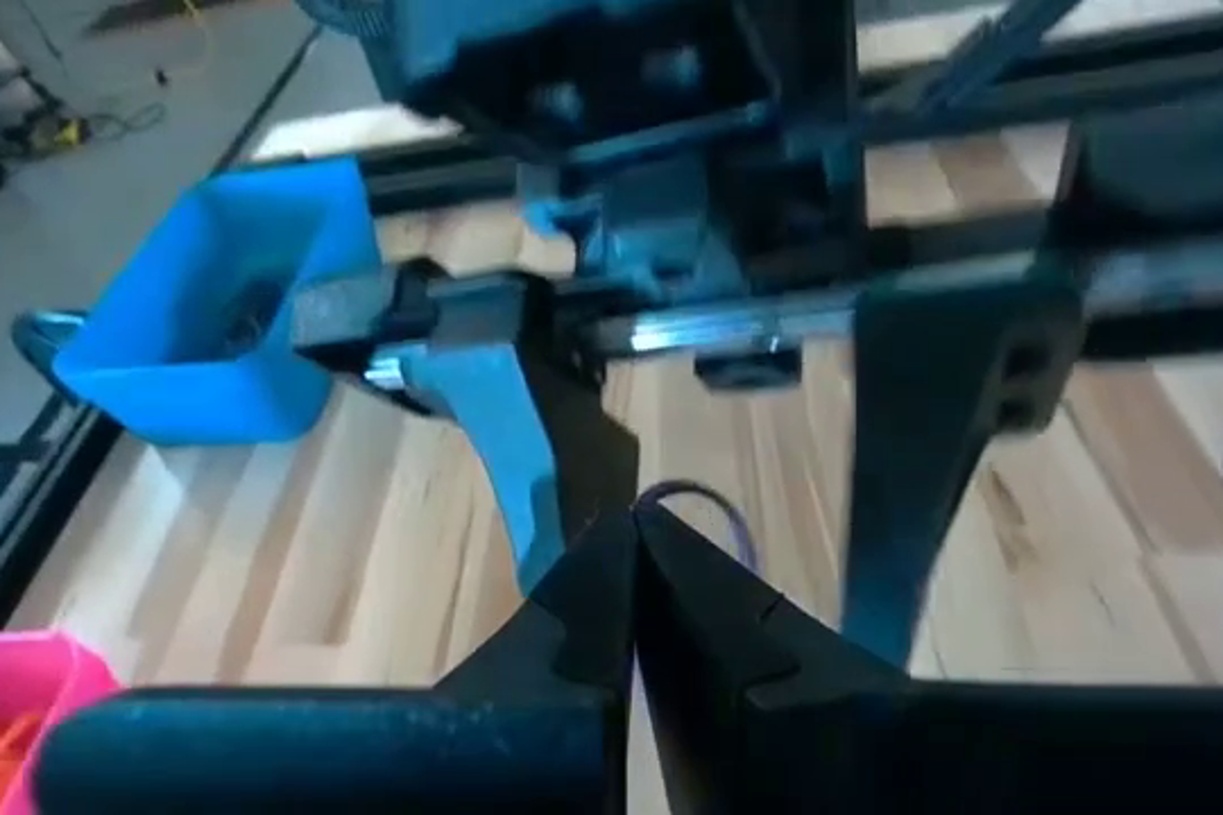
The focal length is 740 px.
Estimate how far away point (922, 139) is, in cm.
46.9
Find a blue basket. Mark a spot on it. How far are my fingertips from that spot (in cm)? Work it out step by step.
Where the fingertips would meet: at (639, 542), depth: about 11.0 cm
Blue basket: at (220, 256), depth: about 50.4 cm
Forward = object depth - fingertip depth = 50.4 - 11.0 = 39.4 cm
Right of the fingertips: about -25.2 cm
Down from the fingertips: about -12.7 cm
Straight-line distance = sqrt(forward^2 + right^2 + down^2) = sqrt(39.4^2 + (-25.2)^2 + (-12.7)^2) = 48.5 cm
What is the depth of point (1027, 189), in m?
0.421
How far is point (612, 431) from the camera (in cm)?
16.2
